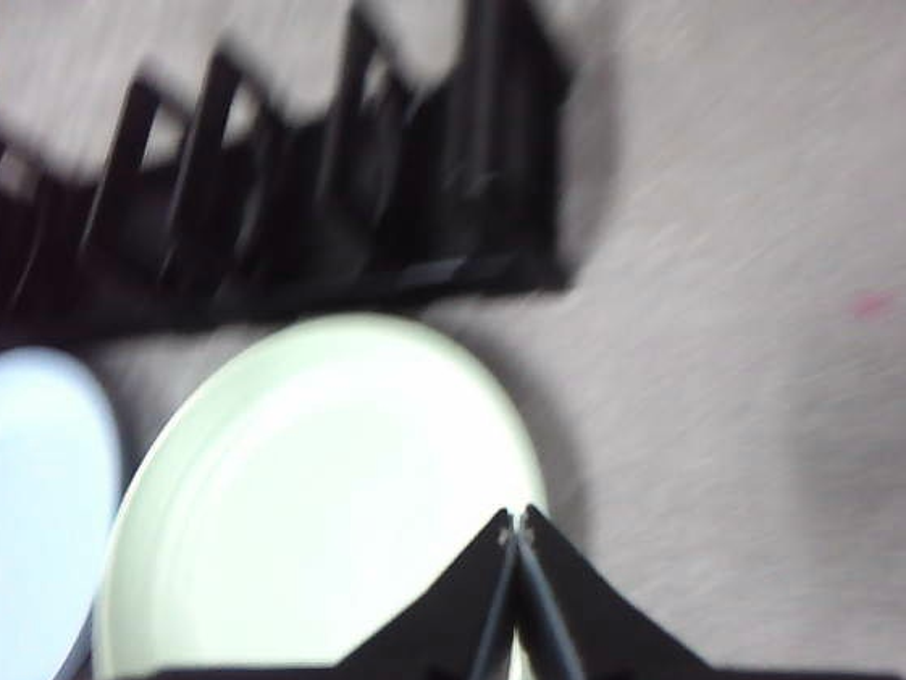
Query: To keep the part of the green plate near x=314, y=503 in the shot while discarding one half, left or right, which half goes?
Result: right
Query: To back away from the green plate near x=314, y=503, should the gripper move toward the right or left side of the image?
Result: right
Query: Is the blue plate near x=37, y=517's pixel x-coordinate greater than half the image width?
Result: no
